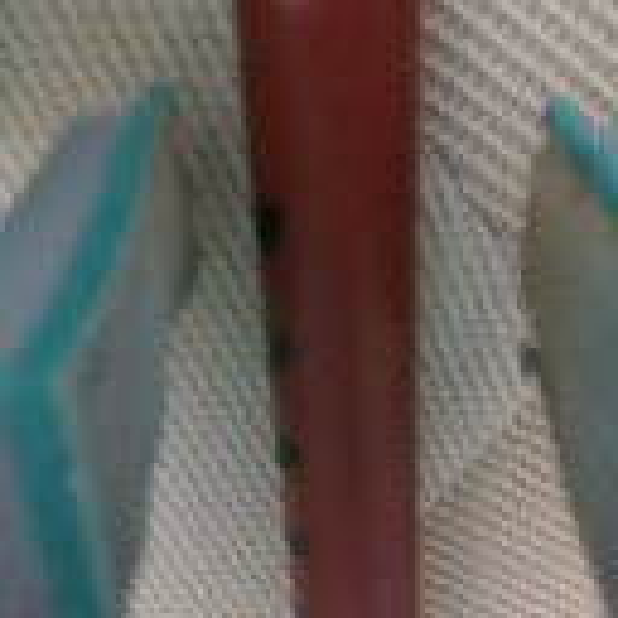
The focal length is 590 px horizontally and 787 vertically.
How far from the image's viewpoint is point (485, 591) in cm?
12.3

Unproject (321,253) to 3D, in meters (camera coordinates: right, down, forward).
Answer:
(0.002, -0.006, 0.075)

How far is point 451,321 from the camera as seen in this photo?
10.4cm

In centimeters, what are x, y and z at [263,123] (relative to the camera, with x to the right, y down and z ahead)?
(-0.6, -1.8, 7.2)

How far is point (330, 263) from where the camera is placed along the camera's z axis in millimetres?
75

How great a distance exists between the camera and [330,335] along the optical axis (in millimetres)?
79

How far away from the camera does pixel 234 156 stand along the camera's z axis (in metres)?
0.096

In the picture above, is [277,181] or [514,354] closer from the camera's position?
[277,181]

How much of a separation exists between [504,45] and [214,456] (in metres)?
0.076

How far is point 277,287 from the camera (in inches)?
3.14

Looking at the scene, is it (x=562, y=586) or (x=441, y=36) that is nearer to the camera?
(x=441, y=36)

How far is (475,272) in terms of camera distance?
3.95 inches

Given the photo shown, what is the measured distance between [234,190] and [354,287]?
3.1 cm

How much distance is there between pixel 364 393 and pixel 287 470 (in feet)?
0.061

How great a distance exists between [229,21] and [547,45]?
4.7 centimetres

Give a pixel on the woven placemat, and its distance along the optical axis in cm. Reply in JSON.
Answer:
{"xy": [485, 364], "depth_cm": 10.6}

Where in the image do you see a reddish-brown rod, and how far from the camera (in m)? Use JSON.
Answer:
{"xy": [335, 292], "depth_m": 0.077}

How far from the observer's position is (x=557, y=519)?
0.116 meters

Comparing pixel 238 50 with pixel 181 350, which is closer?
pixel 238 50
